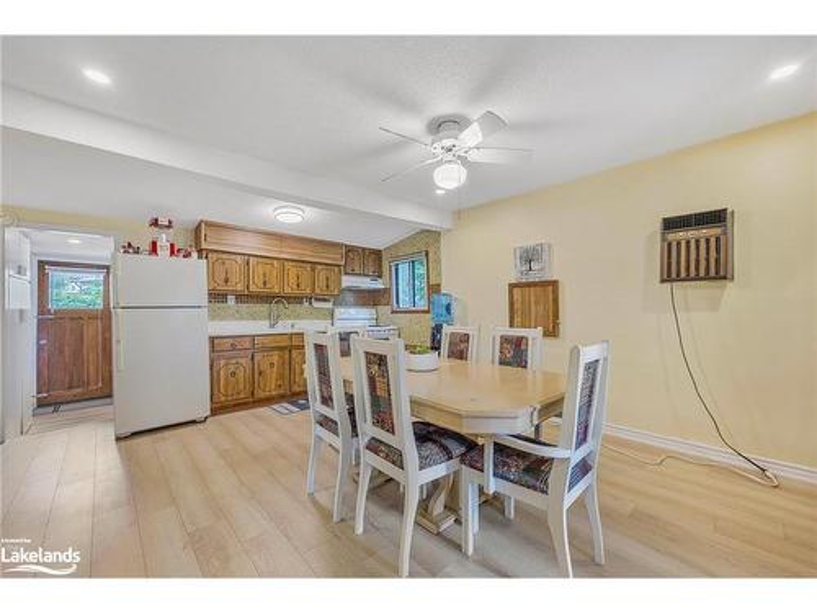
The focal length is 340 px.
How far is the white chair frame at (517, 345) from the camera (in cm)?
236.9
